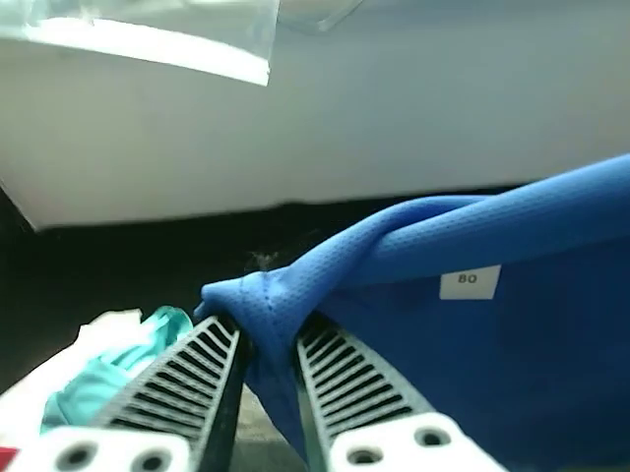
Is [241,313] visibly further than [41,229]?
No

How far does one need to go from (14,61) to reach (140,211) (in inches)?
9.52

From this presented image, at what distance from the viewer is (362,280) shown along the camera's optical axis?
0.12 metres

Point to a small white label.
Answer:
[469, 281]

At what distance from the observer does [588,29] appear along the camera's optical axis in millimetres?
460

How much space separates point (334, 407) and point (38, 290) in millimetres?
617

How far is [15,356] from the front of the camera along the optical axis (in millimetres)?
514

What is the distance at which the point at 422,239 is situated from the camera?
0.12m

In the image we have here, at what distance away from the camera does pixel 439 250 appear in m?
0.12

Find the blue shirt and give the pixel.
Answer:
(472, 335)

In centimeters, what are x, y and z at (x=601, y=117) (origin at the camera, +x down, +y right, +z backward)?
(-13.9, 33.8, -52.6)

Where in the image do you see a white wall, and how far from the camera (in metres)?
(346, 128), 0.562 metres

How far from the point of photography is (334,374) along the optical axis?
0.307 ft

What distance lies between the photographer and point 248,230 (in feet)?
1.91

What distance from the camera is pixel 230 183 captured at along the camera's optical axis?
2.047 ft

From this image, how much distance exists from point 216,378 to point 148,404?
1.5cm

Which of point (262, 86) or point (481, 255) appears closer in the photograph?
point (481, 255)

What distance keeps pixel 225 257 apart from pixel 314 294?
1.503 feet

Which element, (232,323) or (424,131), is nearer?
(232,323)

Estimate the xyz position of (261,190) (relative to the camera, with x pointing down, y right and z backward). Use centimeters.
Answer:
(-6.4, -7.7, -63.2)
